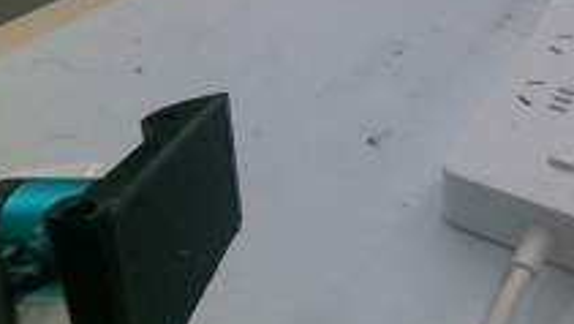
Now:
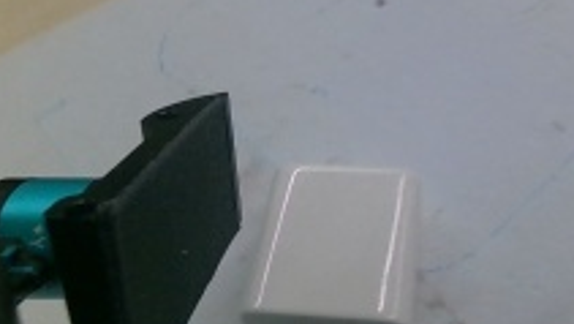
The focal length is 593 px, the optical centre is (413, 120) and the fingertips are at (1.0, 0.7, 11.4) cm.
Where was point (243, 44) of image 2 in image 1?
[17, 113]
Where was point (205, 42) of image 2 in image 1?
out of view
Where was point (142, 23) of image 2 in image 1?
out of view
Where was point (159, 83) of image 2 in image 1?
out of view
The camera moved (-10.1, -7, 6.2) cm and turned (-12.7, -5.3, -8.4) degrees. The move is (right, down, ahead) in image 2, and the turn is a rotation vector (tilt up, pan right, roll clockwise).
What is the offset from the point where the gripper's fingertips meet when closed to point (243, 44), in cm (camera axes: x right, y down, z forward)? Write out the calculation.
Match in image 1: (17, 113)
Lens distortion: small
Without the rotation = (17, 113) rotated by (12.7, 5.3, 8.4) degrees = (94, -70)
Disparity in x = 94 - 243 = -149 px
Pixels from centre = 94 - 413 = -319 px
Depth = (focal length * move right - pixels from centre * move ahead) / disparity = (593 * (-10.1) - (-319) * 6.2) / (-149) = (-5989.3 - (-1977.8)) / (-149) = -4011.5 / (-149) = 26.9 cm
Right of the camera = (x - centre x) * depth / focal length = (243 - 413) * 26.9 / 593 = -7.7 cm
Down from the camera = (y - centre y) * depth / focal length = (44 - 120) * 26.9 / 593 = -3.4 cm
From the fingertips = (right, down, depth) - fingertips = (-7.7, -3.4, 26.9) - (1.0, 0.7, 11.4) = (-8.7, -4.1, 15.5) cm
Between the fingers? no
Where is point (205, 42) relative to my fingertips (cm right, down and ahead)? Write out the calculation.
Match in image 1: out of view, so can't triangulate
Depth by eye ~ 26.0 cm
Right of the camera = (x - centre x) * depth / focal length = (205 - 413) * 26.0 / 593 = -9.1 cm
Down from the camera = (y - centre y) * depth / focal length = (42 - 120) * 26.0 / 593 = -3.4 cm
From the fingertips = (right, down, depth) - fingertips = (-9.1, -3.4, 26.0) - (1.0, 0.7, 11.4) = (-10.1, -4.1, 14.6) cm
Between the fingers? no
